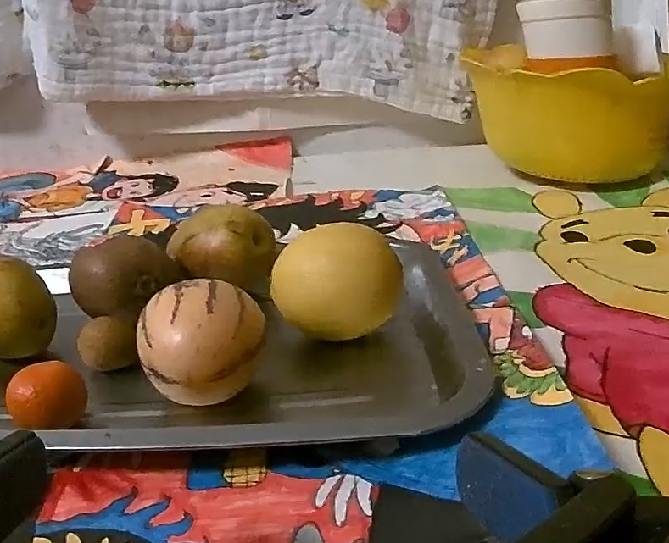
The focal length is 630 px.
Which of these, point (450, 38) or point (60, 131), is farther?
point (60, 131)

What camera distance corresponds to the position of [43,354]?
0.310m

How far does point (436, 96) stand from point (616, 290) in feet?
1.085

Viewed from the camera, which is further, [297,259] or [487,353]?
[297,259]

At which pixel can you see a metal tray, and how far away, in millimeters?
(448,370), 253 millimeters

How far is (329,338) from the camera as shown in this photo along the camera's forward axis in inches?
11.39

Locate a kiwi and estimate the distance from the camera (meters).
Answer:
(124, 271), 0.311 meters

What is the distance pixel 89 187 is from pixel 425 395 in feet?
1.580

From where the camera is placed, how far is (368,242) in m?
0.284

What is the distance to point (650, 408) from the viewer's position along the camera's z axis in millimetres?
234

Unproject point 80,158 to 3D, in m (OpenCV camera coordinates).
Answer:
(-0.280, -0.128, 0.658)

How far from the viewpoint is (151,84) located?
58.4 cm

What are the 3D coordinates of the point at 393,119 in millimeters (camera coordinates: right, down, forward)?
(63, -155, 636)

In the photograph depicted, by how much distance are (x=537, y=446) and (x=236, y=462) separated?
108mm

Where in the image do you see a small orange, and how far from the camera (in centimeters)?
(46, 396), 22.7 centimeters

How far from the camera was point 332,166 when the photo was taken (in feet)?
1.998

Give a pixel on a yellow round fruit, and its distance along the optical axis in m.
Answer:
(336, 280), 0.276 m

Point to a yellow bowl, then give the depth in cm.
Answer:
(575, 119), 44.7 cm

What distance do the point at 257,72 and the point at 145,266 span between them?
34.2 centimetres

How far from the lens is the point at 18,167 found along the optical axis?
0.659 m

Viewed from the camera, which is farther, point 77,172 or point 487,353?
point 77,172

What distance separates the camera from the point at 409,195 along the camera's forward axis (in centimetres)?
50.5
